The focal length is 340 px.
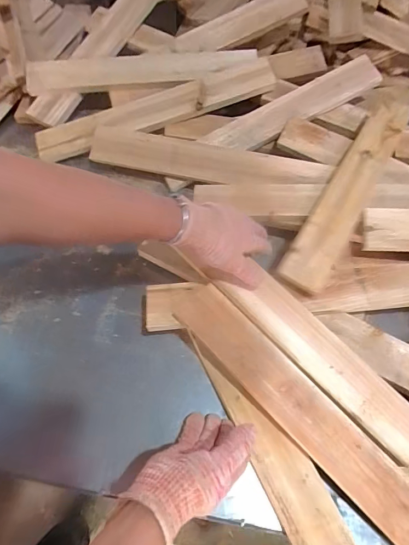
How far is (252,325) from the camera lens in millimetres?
479

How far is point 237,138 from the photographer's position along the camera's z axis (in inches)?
27.82

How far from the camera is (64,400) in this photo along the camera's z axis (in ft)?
1.665

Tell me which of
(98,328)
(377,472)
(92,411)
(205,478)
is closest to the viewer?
(205,478)

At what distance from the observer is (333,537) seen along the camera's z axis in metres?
0.398

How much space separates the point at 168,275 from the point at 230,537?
901mm

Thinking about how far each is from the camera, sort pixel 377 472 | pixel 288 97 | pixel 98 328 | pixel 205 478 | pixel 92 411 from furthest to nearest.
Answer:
pixel 288 97
pixel 98 328
pixel 92 411
pixel 377 472
pixel 205 478

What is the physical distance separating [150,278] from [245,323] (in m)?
0.203

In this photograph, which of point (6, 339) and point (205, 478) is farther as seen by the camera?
point (6, 339)

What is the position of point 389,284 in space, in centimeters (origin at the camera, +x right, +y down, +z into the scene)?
(29.3, 1.9, 53.1)

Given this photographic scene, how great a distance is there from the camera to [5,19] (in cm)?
79.6

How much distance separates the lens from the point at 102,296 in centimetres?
58.1

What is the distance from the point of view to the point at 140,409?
499 mm

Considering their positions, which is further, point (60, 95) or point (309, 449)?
point (60, 95)

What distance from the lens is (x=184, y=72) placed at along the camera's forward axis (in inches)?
29.27

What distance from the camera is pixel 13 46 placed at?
0.788 metres

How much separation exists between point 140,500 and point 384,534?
0.307m

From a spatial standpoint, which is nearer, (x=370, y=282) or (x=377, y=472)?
(x=377, y=472)

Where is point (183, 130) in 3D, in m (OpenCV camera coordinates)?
(-0.044, -0.297, 0.735)

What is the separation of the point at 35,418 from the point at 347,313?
485mm

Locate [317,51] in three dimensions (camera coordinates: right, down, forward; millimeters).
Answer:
(265, -514, 806)

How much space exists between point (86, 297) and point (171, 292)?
0.157m

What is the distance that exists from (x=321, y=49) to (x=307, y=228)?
1.732 feet
